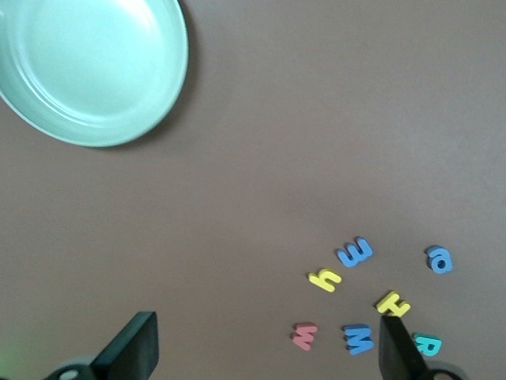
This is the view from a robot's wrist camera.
**Do we move right or left to line up with the blue rounded letter near [439, 261]?**
Right

